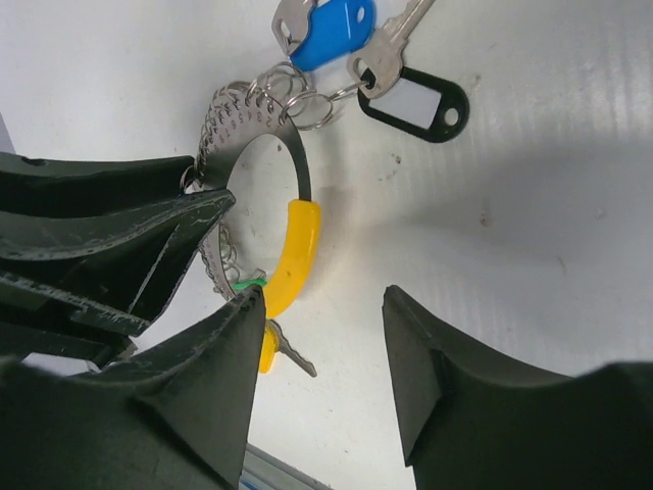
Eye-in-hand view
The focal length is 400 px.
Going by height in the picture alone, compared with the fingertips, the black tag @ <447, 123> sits higher.
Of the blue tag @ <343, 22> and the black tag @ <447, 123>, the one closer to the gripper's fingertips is the black tag.
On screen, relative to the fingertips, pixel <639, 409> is lower.
